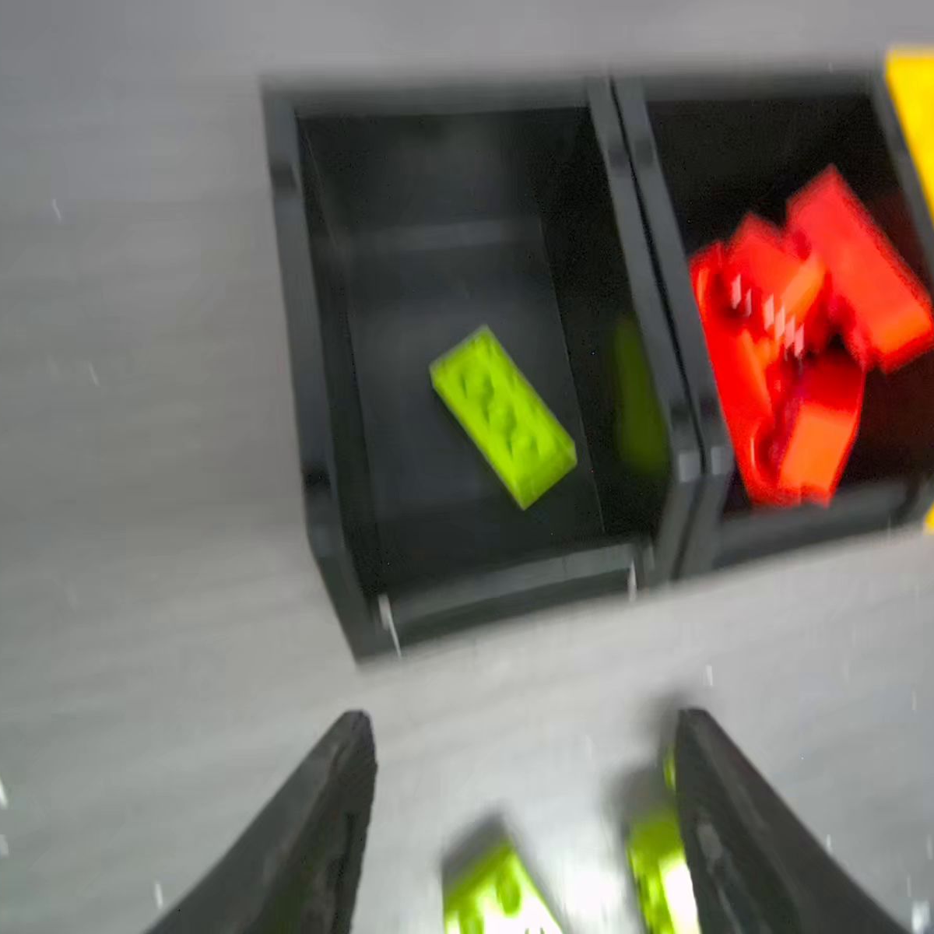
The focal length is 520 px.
If a tracker's offset is estimated x minus true x (rightward positive), and it put the estimate on the lime green lego @ 502,413 when the truth was the red lego @ 881,313, is the offset negative or positive?
a. positive
b. negative
=> b
Seen by the camera, which item is not farther right, the lime green lego @ 502,413 or the red lego @ 881,313?
a. the red lego
b. the lime green lego
=> b
